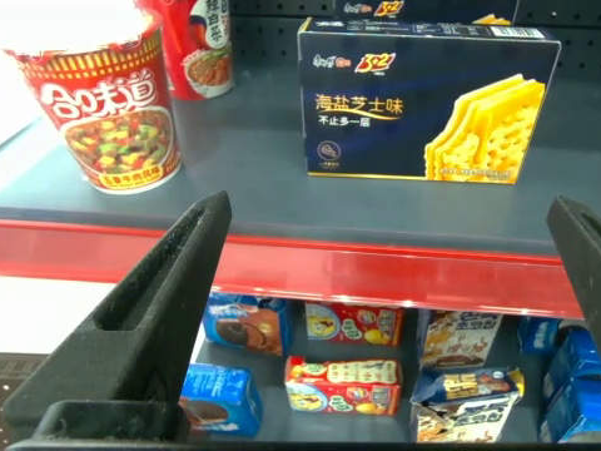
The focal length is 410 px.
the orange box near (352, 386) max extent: 141 mm.
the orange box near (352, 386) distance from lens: 503 mm.
